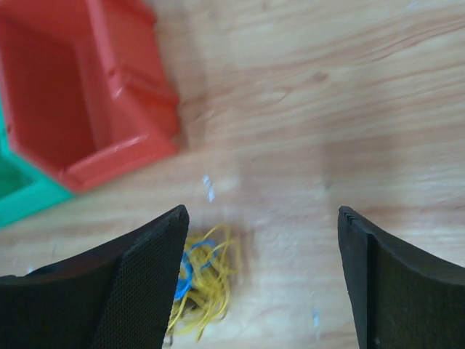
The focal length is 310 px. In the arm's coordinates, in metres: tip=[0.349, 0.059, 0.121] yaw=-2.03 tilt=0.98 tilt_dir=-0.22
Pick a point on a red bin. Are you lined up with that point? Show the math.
Red bin: at (89, 99)
Where the gripper would land if it went straight down: (313, 207)
Offset right in the image: about -0.240 m
Offset up in the image: about 0.111 m
Image right, in the arm's axes = (cos(yaw), sin(yaw)) = (cos(-2.03), sin(-2.03)) = (-0.443, -0.896)
Image up, in the arm's axes = (-sin(yaw), cos(yaw)) = (0.896, -0.443)
Move = offset right * image right + offset up * image up = -0.240 * (-0.443, -0.896) + 0.111 * (0.896, -0.443) = (0.206, 0.166) m
New position = tip + move = (0.349, 0.059) + (0.206, 0.166) = (0.555, 0.225) m
Distance to move = sqrt(0.206^2 + 0.166^2) = 0.265 m
Lined up (within 0.02 m)? 0.265 >= 0.02, so no
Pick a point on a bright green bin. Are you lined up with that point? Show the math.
Bright green bin: at (14, 201)
Where the gripper would land if it went straight down: (313, 207)
Offset right in the image: about -0.289 m
Offset up in the image: about 0.003 m
Image right, in the arm's axes = (cos(yaw), sin(yaw)) = (cos(-2.03), sin(-2.03)) = (-0.443, -0.896)
Image up, in the arm's axes = (-sin(yaw), cos(yaw)) = (0.896, -0.443)
Move = offset right * image right + offset up * image up = -0.289 * (-0.443, -0.896) + 0.003 * (0.896, -0.443) = (0.131, 0.258) m
New position = tip + move = (0.349, 0.059) + (0.131, 0.258) = (0.480, 0.317) m
Distance to move = sqrt(0.131^2 + 0.258^2) = 0.289 m
Lined up (within 0.02 m)? 0.289 >= 0.02, so no
